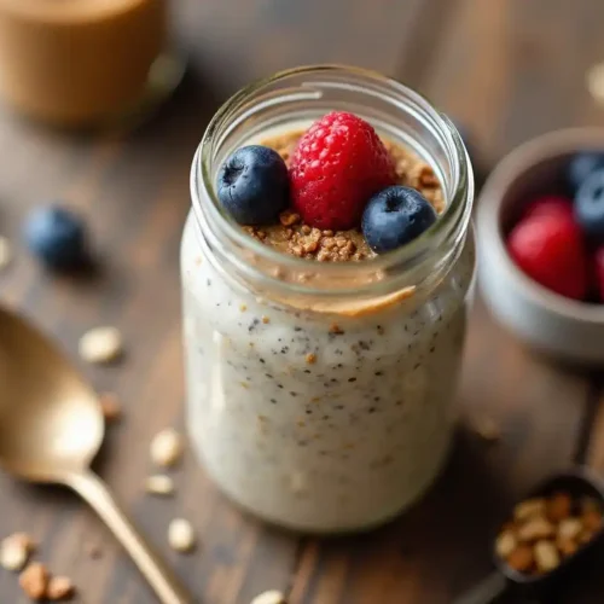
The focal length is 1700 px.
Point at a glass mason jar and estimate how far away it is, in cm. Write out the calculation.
Location: (326, 330)
Opposite edges: (315, 529), (334, 65)
Size in the image = √((334 − 315)² + (529 − 65)²) = 464 px
Physical size ≈ 11.7 cm
Depth = focal length × physical size ÷ size in the image = 1700 × 11.7 ÷ 464 = 42.9 cm
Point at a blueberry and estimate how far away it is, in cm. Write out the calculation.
Location: (254, 185)
Opposite edges: (253, 145), (255, 224)
Size in the image = √((255 − 253)² + (224 − 145)²) = 79 px
Physical size ≈ 1.9 cm
Depth = focal length × physical size ÷ size in the image = 1700 × 1.9 ÷ 79 = 40.9 cm
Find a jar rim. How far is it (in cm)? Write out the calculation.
Location: (377, 263)
Opposite edges: (193, 167), (471, 193)
Size in the image = √((471 − 193)² + (193 − 167)²) = 279 px
Physical size ≈ 6.5 cm
Depth = focal length × physical size ÷ size in the image = 1700 × 6.5 ÷ 279 = 39.6 cm
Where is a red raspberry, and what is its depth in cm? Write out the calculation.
Location: (338, 170)
Opposite edges: (318, 227), (358, 117)
Size in the image = √((358 − 318)² + (227 − 117)²) = 117 px
Physical size ≈ 2.8 cm
Depth = focal length × physical size ÷ size in the image = 1700 × 2.8 ÷ 117 = 40.7 cm
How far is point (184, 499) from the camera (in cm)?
48.5
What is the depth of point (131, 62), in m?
0.55
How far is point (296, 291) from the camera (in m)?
0.40
